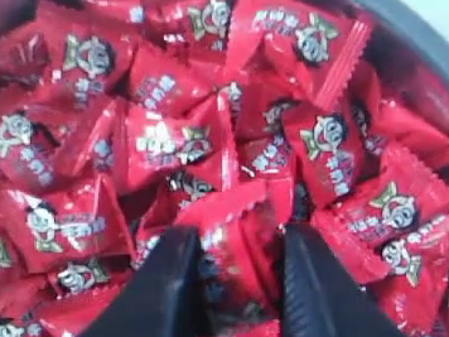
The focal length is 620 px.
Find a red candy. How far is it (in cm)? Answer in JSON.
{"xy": [76, 222], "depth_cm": 19.2}
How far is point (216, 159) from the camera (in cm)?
19.6
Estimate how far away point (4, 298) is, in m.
0.20
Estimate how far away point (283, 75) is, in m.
0.19
